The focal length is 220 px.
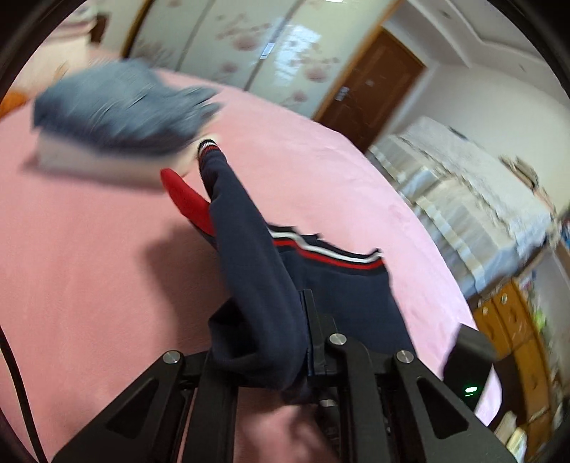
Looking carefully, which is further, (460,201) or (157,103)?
(460,201)

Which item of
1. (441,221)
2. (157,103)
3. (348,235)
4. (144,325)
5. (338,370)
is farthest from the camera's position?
(441,221)

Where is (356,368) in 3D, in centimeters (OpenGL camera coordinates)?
(2.4, -4.2, -6.2)

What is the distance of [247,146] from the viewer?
17.96 inches

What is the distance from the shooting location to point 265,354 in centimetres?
6.4

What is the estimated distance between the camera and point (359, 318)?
21.6 centimetres

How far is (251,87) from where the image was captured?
5.315 ft

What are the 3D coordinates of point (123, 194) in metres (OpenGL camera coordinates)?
(-0.187, 0.056, -0.200)

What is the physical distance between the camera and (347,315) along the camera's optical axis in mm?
213

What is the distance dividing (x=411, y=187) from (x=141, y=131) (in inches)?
62.30

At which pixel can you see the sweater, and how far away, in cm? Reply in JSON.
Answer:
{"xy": [257, 285], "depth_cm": 7.7}

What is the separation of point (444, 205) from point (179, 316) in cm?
142.8

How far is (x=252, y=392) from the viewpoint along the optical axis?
0.13 metres

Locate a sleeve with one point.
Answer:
(221, 185)

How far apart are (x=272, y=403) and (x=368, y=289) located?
0.18m

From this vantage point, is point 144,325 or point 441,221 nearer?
point 144,325

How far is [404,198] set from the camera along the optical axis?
1357 millimetres

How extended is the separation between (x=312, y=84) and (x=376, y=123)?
1369 mm

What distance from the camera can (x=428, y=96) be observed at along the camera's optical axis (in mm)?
1883
